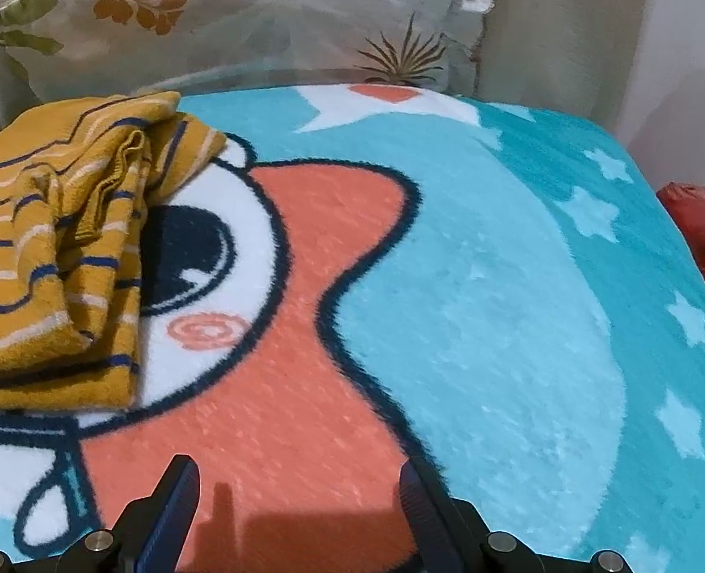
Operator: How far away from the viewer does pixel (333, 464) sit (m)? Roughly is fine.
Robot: 0.14 metres
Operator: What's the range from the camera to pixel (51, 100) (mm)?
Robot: 295 millimetres
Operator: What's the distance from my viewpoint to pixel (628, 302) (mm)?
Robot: 209 millimetres
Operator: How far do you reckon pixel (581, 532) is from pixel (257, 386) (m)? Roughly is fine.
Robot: 0.16 metres
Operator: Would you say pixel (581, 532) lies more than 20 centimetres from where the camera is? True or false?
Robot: false
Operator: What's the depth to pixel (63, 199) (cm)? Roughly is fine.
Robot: 15 centimetres
